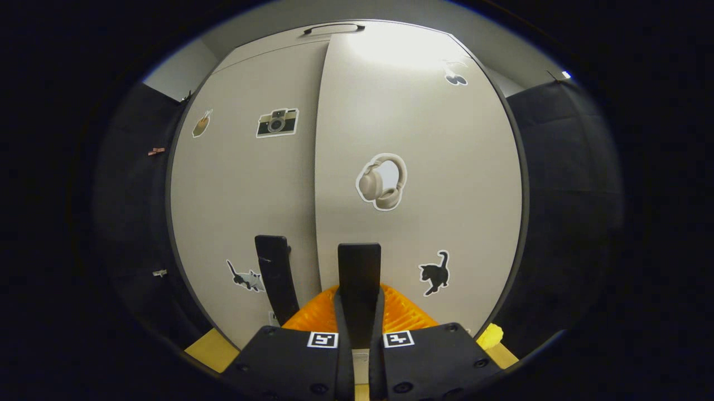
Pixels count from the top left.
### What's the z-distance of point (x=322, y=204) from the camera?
15.6 centimetres

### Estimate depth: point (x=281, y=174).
16.5 centimetres

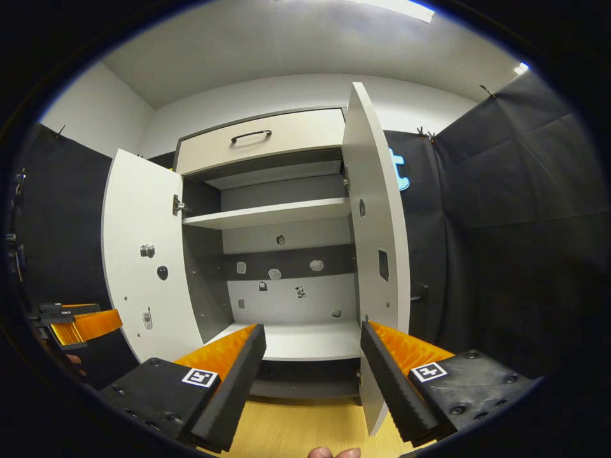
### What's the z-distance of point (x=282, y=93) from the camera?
113.7 centimetres

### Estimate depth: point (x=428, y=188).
95.1 centimetres

